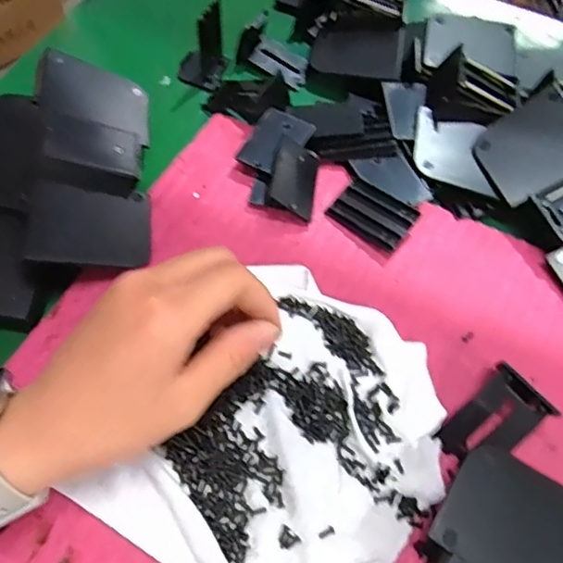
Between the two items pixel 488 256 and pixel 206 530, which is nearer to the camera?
pixel 206 530

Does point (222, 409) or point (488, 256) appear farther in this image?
point (488, 256)

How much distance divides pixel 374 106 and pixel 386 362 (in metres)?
0.209

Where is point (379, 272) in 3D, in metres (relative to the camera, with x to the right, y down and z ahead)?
(0.063, -0.006, 0.358)

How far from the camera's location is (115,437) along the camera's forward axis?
0.779 feet

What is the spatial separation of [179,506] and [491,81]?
353mm

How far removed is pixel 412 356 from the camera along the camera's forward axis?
1.067 feet

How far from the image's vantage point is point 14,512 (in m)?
0.234

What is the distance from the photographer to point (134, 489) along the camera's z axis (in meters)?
0.278

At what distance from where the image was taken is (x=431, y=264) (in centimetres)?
36.3

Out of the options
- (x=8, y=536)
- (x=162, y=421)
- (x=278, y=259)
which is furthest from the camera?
(x=278, y=259)

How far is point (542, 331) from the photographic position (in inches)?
13.59

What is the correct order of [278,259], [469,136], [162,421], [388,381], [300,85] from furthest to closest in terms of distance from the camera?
[300,85], [469,136], [278,259], [388,381], [162,421]

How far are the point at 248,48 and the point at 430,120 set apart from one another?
6.11 inches

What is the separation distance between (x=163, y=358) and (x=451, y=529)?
0.521 feet

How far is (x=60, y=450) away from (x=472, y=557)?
0.623 feet

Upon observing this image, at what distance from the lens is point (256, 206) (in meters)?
0.373

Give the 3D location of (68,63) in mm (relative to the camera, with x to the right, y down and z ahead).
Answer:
(-137, -140, 358)

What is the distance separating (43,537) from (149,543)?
5.2 centimetres

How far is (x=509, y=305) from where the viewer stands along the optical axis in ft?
1.153

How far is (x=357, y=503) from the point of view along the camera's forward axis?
0.285m

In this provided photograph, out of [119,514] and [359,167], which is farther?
[359,167]

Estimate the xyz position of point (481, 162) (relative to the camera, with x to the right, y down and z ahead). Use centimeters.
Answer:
(13.8, -8.3, 38.7)
